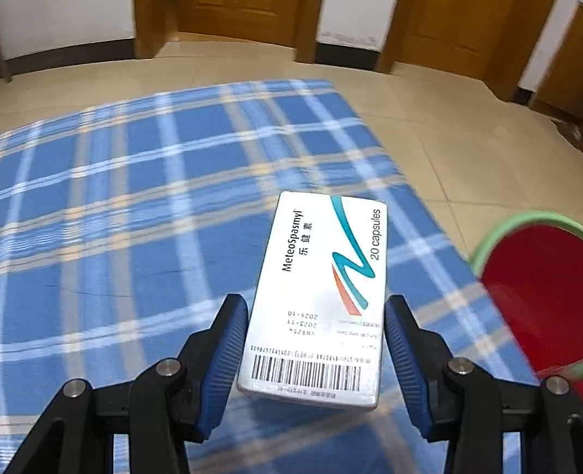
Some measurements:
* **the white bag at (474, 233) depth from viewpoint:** Not in view
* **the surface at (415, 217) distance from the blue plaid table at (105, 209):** 0.236 meters
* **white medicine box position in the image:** (324, 287)
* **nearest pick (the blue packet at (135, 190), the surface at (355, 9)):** No blue packet visible
